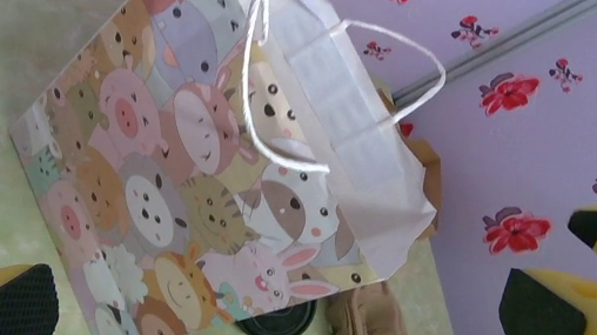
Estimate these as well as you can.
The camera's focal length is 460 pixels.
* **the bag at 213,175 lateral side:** left
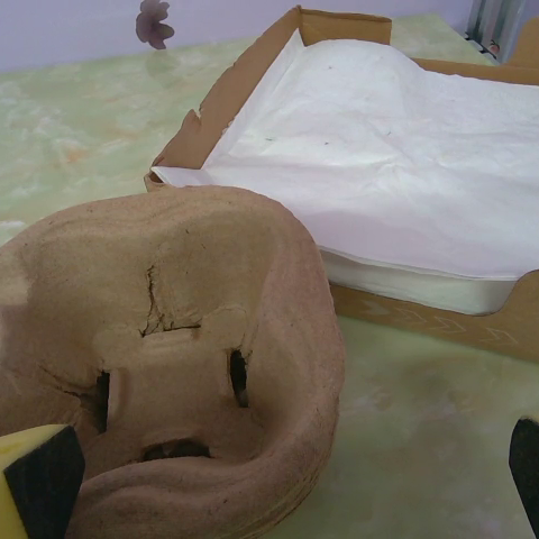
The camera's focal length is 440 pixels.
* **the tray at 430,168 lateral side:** right
